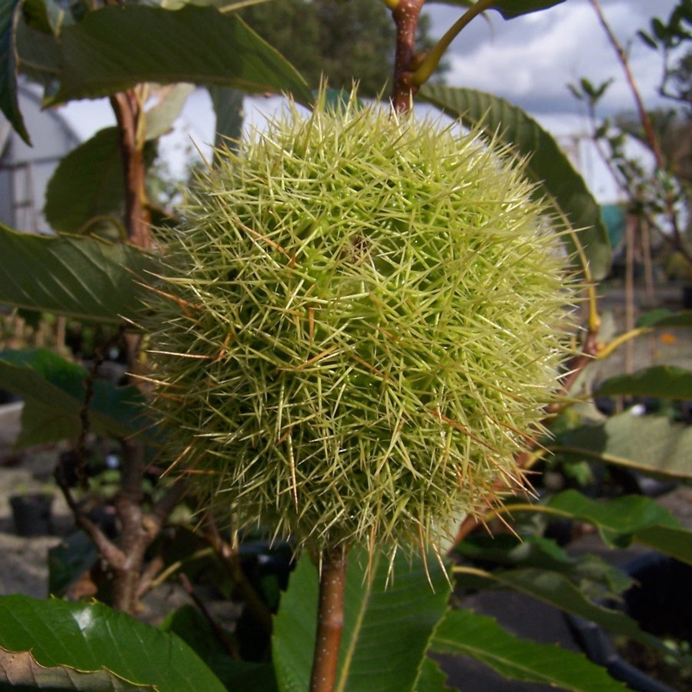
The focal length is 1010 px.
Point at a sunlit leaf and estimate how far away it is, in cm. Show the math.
Location: (536, 168)
Edge pixels: (432, 84), (610, 262)
Size in the image = sqrt((610 - 432)**2 + (262 - 84)**2) = 252 px
Actual size ~ 6.4 cm
Depth = focal length * actual size / size in the image = 1010 * 6.4 / 252 = 25.7 cm
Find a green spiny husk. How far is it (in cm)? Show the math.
Location: (356, 326)
Edge pixels: (290, 534), (425, 122)
Size in the image = sqrt((425 - 290)**2 + (534 - 122)**2) = 434 px
Actual size ~ 8.0 cm
Depth = focal length * actual size / size in the image = 1010 * 8.0 / 434 = 18.6 cm
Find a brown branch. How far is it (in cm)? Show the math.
Location: (133, 166)
Edge pixels: (126, 91), (141, 246)
Size in the image = sqrt((141 - 126)**2 + (246 - 91)**2) = 156 px
Actual size ~ 4.2 cm
Depth = focal length * actual size / size in the image = 1010 * 4.2 / 156 = 27.2 cm
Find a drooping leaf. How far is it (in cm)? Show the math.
Location: (168, 54)
Edge pixels: (61, 47), (293, 68)
Size in the image = sqrt((293 - 61)**2 + (68 - 47)**2) = 233 px
Actual size ~ 5.4 cm
Depth = focal length * actual size / size in the image = 1010 * 5.4 / 233 = 23.4 cm
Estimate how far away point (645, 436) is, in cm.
30.2
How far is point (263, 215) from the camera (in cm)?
18.7
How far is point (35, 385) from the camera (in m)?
0.24
